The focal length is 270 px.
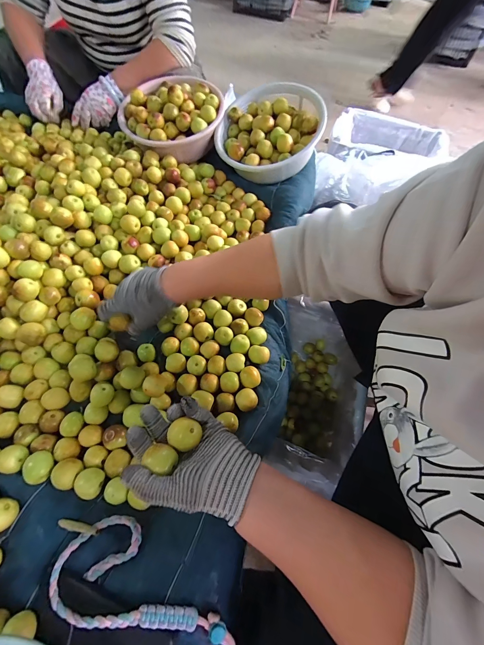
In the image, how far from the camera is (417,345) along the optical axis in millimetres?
259

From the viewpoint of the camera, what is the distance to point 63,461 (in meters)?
0.357

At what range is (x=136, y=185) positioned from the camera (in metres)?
0.594

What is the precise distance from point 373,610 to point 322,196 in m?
0.916

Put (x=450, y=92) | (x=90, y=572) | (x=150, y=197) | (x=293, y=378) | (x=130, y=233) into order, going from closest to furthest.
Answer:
(x=90, y=572), (x=130, y=233), (x=150, y=197), (x=293, y=378), (x=450, y=92)

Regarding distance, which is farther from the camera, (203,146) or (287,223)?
(203,146)

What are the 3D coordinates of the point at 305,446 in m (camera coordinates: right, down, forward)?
(0.165, 0.324, 0.715)

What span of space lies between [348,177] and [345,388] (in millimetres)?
615

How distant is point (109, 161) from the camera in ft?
2.005

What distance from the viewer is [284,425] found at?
2.276 ft

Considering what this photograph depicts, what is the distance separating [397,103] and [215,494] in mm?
2177

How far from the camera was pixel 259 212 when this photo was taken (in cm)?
61.9

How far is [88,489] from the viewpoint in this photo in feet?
1.117

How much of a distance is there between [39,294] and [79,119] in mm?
605

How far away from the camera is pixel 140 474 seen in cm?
25.8

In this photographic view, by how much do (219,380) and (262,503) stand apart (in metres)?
0.206

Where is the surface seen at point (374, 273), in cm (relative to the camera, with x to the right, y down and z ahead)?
(13.5, -5.0, 28.1)

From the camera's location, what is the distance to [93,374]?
413mm

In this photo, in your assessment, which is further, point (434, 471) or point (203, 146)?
point (203, 146)

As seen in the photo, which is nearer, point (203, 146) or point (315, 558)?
point (315, 558)

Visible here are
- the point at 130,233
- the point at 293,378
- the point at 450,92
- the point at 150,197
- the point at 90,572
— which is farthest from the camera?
the point at 450,92

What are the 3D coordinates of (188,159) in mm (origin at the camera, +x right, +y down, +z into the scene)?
(-128, -394, 660)

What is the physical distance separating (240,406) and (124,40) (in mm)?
1094
